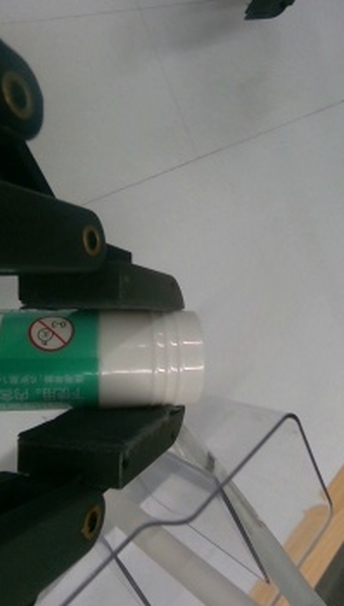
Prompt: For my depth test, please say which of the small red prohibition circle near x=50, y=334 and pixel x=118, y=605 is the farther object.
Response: pixel x=118, y=605

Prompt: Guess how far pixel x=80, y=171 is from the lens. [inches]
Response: ~8.4 inches

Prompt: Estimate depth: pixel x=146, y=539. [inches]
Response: ~5.9 inches

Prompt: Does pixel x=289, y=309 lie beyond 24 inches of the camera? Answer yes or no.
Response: no

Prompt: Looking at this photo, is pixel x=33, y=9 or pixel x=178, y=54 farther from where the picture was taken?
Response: pixel x=178, y=54

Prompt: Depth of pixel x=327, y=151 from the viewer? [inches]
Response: ~13.4 inches

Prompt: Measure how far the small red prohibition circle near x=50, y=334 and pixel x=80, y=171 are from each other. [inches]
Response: ~6.3 inches

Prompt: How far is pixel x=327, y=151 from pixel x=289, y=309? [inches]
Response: ~6.0 inches

